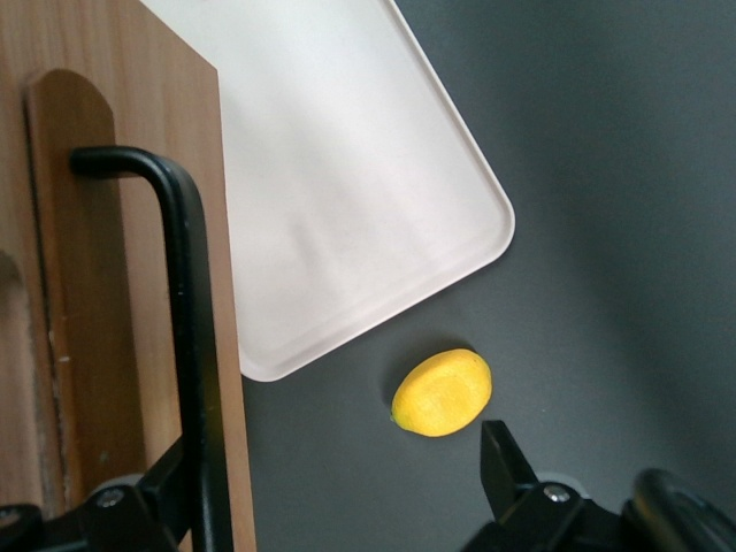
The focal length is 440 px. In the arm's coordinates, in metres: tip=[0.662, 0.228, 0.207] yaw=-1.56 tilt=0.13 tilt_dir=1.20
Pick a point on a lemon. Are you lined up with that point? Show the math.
Lemon: at (443, 392)
Spot straight below the gripper: (395, 317)
Error right in the picture ≈ 0.038 m
Error up in the picture ≈ -0.051 m
Picture right, in the arm's axes = (cos(yaw), sin(yaw)) = (cos(-1.56), sin(-1.56)) = (0.011, -1.000)
Picture up, in the arm's axes = (-sin(yaw), cos(yaw)) = (1.000, 0.011)
Move = error right × picture right + error up × picture up = 0.038 × (0.011, -1.000) + (-0.051) × (1.000, 0.011) = (-0.051, -0.039) m
Target = tip + move = (0.662, 0.228) + (-0.051, -0.039) = (0.611, 0.189) m
Distance to move = √((-0.051)² + (-0.039)²) = 0.064 m
Lined up (within 0.02 m)? 0.064 ≥ 0.02, so no
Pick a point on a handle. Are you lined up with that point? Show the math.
Handle: at (190, 346)
Spot straight below the gripper: (395, 317)
Error right in the picture ≈ -0.034 m
Error up in the picture ≈ 0.038 m (as if seen from straight overhead; perspective puts the point's pixel below the landing spot)
Picture right, in the arm's axes = (cos(yaw), sin(yaw)) = (cos(-1.56), sin(-1.56)) = (0.011, -1.000)
Picture up, in the arm's axes = (-sin(yaw), cos(yaw)) = (1.000, 0.011)
Move = error right × picture right + error up × picture up = -0.034 × (0.011, -1.000) + 0.038 × (1.000, 0.011) = (0.038, 0.034) m
Target = tip + move = (0.662, 0.228) + (0.038, 0.034) = (0.700, 0.262) m
Distance to move = √(0.038² + 0.034²) = 0.051 m
Lined up (within 0.02 m)? 0.051 ≥ 0.02, so no
